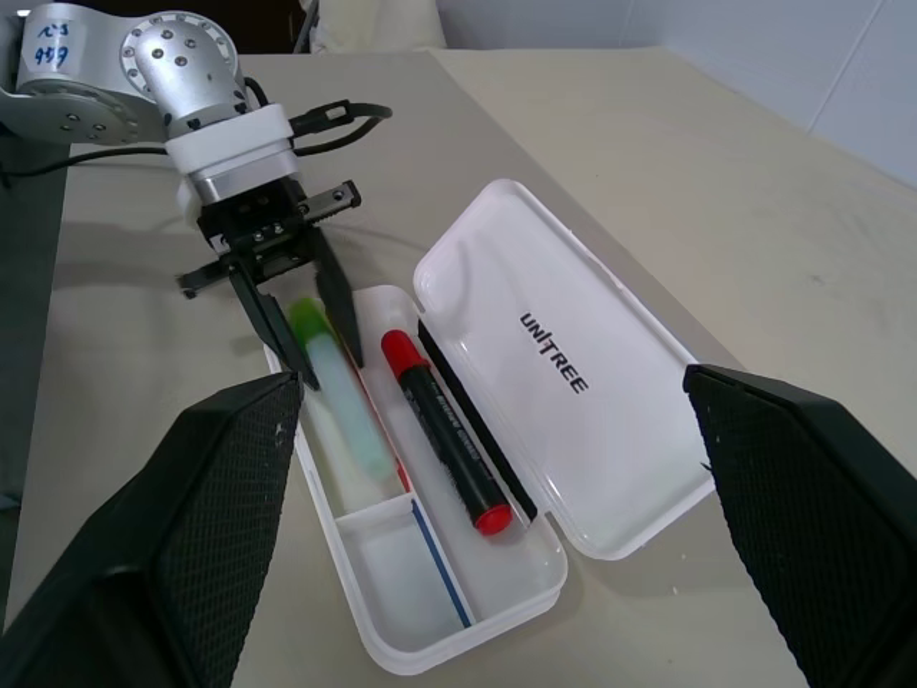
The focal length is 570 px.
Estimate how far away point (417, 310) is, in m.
0.327
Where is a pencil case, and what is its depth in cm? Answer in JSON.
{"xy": [573, 376], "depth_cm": 26.4}
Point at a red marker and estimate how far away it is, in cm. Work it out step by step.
Position in the image: (442, 427)
Edge pixels: (429, 440), (460, 423)
Apparent size = sqrt((460 - 429)**2 + (440 - 423)**2) = 35 px
Real size ~ 1.7 cm
Distance from the camera = focal length * real size / apparent size = 570 * 1.7 / 35 = 27.7 cm
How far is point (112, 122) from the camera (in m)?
0.290
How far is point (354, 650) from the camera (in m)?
0.216
